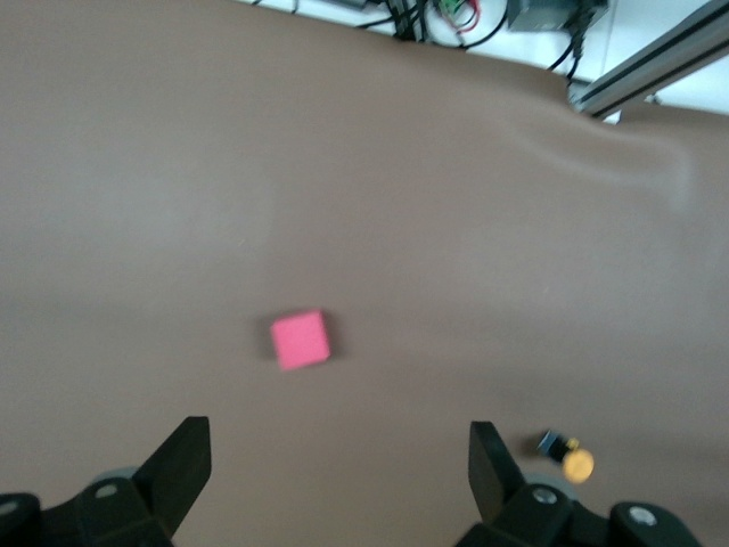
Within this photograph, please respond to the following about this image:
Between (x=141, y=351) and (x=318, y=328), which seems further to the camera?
(x=141, y=351)

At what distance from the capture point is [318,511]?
621 millimetres

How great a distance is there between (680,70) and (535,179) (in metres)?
0.20

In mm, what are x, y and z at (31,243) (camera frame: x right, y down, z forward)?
(-443, -46, 575)

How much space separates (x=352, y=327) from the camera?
0.61 meters

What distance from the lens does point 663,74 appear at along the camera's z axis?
1.556ft

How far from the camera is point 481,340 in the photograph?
24.82 inches

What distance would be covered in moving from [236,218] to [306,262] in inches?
4.41

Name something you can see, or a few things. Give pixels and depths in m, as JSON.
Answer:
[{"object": "button", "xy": [567, 456], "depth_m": 0.580}, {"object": "pink cube", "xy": [300, 339], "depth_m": 0.550}]

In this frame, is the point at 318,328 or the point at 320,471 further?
the point at 320,471

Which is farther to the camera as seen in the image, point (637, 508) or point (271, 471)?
point (271, 471)

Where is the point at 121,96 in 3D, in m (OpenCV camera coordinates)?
(-0.326, -0.240, 0.577)

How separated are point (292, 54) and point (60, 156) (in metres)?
0.33

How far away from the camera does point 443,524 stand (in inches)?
25.07

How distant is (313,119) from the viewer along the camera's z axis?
0.60m

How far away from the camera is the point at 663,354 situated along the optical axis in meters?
0.65

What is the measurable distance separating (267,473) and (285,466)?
1.06 inches

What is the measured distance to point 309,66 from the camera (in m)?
0.59
